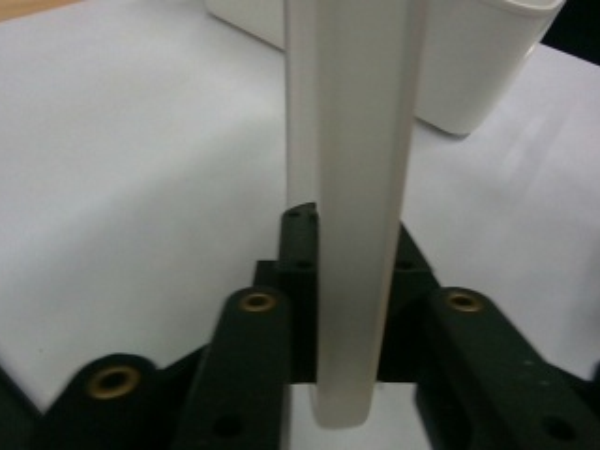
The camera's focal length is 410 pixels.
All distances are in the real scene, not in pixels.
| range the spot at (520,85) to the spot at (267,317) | 38.3 cm |
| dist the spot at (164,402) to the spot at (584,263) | 25.4 cm |
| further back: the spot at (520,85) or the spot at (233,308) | The spot at (520,85) |
